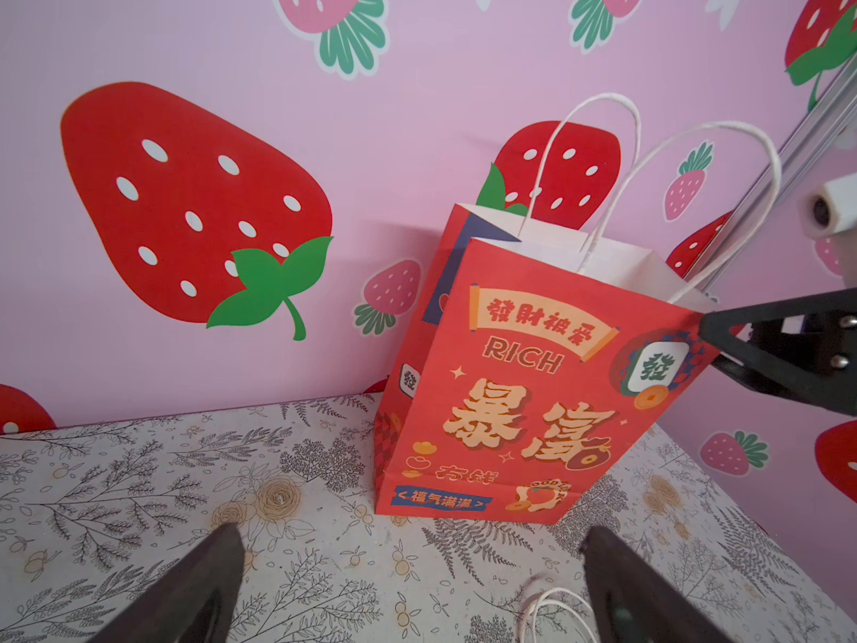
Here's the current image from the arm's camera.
Prompt: Is the gripper to the left of the bag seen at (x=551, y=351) in the image?
A: Yes B: No
Response: A

Prompt: fingertips to the bag, forward component along the approach axis only?
A: 9 inches B: 15 inches C: 6 inches
Response: C

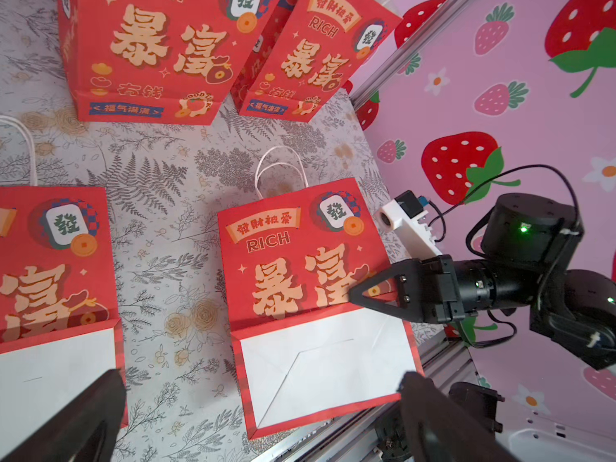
Prompt: Is the gripper to the left of the red paper seen at (x=300, y=242) in the image?
A: No B: Yes
Response: B

Prompt: fingertips to the bag seen at (x=160, y=30), forward component along the approach axis only?
A: 8 inches B: 12 inches
Response: B

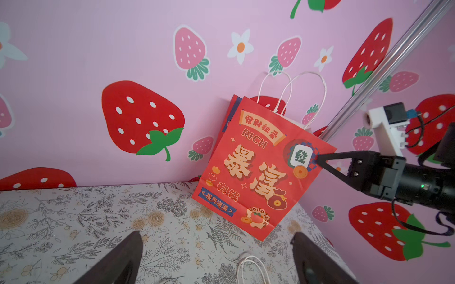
Prompt: Is the gripper to the left of the bag seen at (x=261, y=172) in the image?
A: No B: Yes
Response: B

Prompt: fingertips to the bag seen at (x=261, y=172), forward component along the approach axis only?
A: 16 inches B: 5 inches C: 3 inches D: 9 inches
Response: D

